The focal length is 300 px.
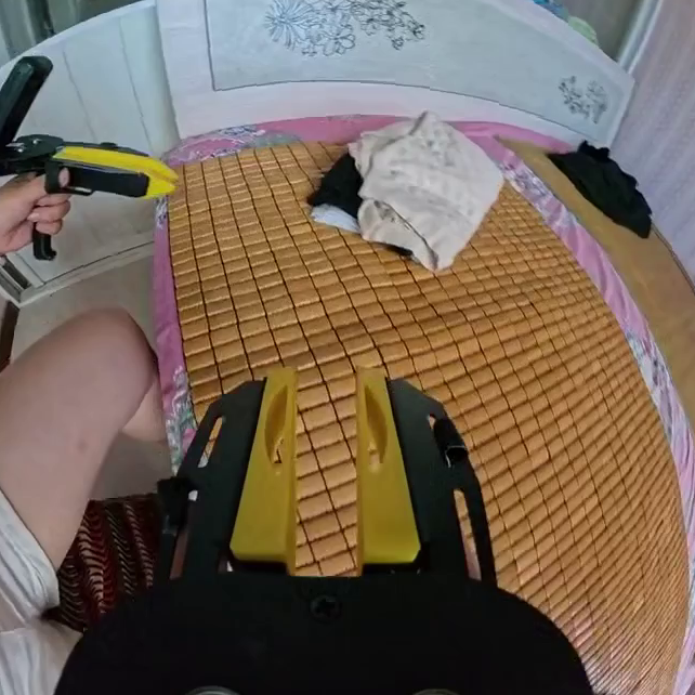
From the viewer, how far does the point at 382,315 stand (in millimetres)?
451

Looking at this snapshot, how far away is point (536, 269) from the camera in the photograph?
1.877 feet

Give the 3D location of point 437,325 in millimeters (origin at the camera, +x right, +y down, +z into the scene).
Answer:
(140, -35, 460)

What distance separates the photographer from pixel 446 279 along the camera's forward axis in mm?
507

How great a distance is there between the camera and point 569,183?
0.84m

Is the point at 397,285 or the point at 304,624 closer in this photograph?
the point at 304,624

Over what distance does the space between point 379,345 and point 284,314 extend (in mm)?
144

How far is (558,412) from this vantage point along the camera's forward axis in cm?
42.7

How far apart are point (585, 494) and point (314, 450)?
0.45 m

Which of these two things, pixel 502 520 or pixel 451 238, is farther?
pixel 451 238

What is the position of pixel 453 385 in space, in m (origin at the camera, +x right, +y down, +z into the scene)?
(0.151, 0.053, 0.416)

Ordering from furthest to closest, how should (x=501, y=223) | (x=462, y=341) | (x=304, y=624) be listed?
1. (x=501, y=223)
2. (x=462, y=341)
3. (x=304, y=624)

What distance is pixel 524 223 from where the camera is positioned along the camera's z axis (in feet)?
2.12

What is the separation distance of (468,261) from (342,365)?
1.075ft

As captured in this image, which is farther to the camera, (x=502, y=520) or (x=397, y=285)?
(x=397, y=285)

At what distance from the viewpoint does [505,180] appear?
2.393ft

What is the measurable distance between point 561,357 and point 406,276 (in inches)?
12.63

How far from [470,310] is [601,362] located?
327 millimetres

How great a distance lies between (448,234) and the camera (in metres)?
0.51

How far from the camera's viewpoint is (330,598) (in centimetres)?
4.2

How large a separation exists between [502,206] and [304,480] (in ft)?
2.45

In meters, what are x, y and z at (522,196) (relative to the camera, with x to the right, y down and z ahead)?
(0.485, -0.421, 0.710)

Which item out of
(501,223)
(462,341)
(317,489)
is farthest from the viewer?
(501,223)
